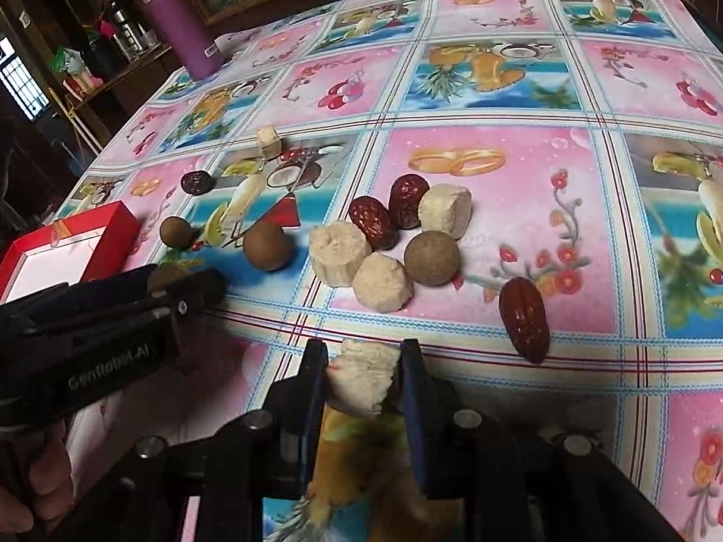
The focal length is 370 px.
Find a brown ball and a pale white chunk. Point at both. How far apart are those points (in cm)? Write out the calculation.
Brown ball: pixel (432, 257), depth ≈ 14.0 cm
Pale white chunk: pixel (359, 379), depth ≈ 10.6 cm
Offset across the image ≈ 4.6 cm
Depth offset = 14.0 - 10.6 = 3.4 cm
Straight-line distance = √(offset across the image² + depth offset²) = √(4.6² + 3.4²) = 5.7 cm
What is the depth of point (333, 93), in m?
0.288
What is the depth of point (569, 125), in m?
0.183
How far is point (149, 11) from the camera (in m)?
0.384
